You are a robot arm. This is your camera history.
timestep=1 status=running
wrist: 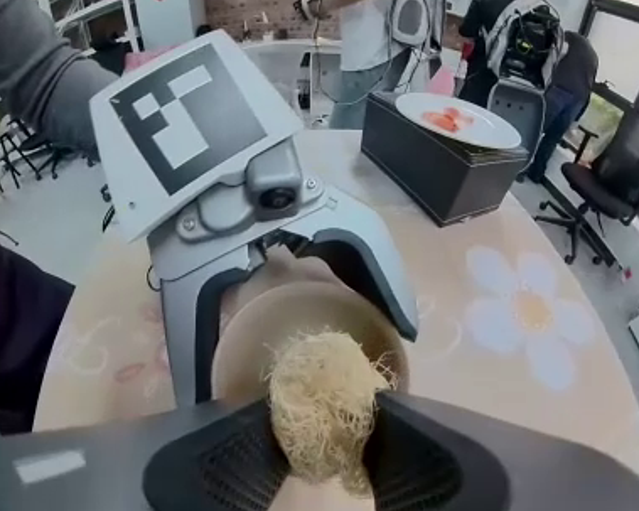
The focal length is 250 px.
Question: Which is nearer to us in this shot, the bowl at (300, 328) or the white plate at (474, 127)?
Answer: The bowl is closest.

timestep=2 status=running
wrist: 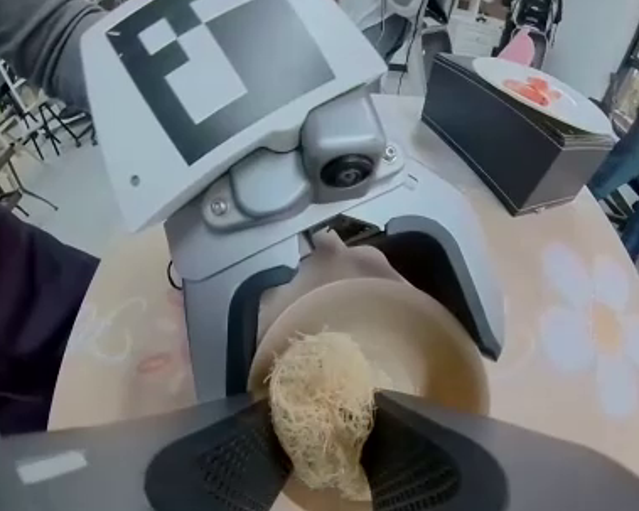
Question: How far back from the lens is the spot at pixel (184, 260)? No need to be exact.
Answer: Maybe 11 cm.

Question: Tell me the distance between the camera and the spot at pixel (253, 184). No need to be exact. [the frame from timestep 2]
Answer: 10 cm from the camera.

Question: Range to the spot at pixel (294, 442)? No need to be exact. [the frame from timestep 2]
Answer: Roughly 6 cm.

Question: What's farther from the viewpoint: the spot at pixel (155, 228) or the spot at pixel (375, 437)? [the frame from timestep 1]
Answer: The spot at pixel (155, 228) is the more distant one.

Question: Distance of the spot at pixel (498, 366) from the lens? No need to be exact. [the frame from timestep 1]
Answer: Around 18 cm.

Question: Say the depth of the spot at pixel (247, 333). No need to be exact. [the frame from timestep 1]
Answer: I'd say 17 cm.

